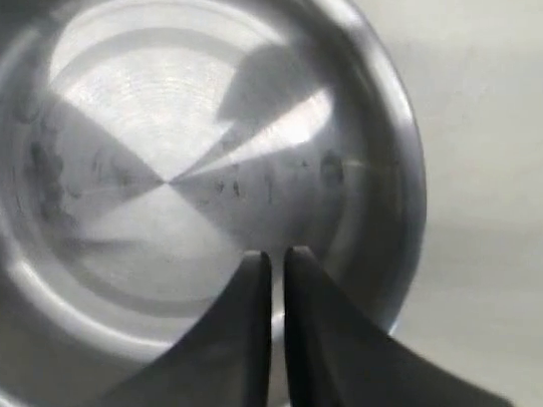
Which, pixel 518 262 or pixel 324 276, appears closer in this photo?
pixel 324 276

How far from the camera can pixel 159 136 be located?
191 mm

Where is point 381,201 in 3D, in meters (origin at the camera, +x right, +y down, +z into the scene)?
(0.037, -0.001, 0.169)

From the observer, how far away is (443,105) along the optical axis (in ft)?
0.604

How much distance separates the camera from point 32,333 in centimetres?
19.7

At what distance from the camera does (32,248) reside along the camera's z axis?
0.202 metres

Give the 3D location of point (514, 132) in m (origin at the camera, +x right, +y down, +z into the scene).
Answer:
(0.089, -0.026, 0.185)

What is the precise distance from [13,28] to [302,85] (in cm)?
10.5

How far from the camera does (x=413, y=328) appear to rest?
0.676ft

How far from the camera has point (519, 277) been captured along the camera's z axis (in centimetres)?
19.8

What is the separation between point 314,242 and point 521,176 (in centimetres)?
8.1

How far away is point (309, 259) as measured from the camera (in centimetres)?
11.1

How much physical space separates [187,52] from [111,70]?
0.030m

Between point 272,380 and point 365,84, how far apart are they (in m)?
0.109

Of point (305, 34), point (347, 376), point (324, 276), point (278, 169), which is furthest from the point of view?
point (278, 169)

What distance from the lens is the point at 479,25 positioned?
177 mm

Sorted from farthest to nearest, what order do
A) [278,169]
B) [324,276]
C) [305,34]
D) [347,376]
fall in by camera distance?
[278,169] → [305,34] → [324,276] → [347,376]

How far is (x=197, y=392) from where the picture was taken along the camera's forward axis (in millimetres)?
61

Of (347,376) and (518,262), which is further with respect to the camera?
(518,262)

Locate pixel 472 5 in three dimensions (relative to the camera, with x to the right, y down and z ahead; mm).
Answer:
(71, -71, 175)

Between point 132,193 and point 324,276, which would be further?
point 132,193

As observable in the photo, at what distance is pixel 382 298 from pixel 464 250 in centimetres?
5.5
